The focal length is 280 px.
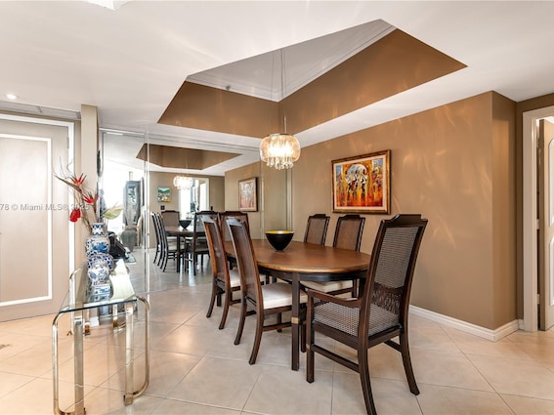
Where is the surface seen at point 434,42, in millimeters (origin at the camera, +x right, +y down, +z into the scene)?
(1053, -1106, 1903)

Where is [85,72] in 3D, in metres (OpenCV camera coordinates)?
(-1.55, -1.09, 2.29)

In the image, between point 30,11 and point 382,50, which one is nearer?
point 30,11

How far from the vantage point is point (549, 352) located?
2.38 meters

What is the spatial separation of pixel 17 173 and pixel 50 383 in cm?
236

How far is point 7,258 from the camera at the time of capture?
3100 millimetres

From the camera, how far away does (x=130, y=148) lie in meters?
4.05

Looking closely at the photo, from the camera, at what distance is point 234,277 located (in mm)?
2950

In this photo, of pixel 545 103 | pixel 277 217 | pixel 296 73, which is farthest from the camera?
pixel 277 217

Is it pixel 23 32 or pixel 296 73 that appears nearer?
pixel 23 32

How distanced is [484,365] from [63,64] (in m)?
3.94

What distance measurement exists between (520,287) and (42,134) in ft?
17.7

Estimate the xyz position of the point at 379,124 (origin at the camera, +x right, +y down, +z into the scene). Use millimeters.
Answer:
(1311, -1062, 3633)

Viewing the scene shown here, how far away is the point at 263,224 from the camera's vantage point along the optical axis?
5.46 meters

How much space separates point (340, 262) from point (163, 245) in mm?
3438

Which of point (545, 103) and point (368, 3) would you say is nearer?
point (368, 3)

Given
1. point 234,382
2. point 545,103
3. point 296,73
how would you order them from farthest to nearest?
point 296,73 → point 545,103 → point 234,382

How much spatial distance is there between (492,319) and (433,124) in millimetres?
1989

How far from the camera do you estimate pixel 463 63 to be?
85.8 inches

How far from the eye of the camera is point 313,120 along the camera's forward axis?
3.95 meters

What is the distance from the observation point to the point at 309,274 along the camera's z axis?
2.07 metres

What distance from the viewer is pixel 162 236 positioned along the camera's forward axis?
4.63 metres

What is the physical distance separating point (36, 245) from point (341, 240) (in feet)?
11.4
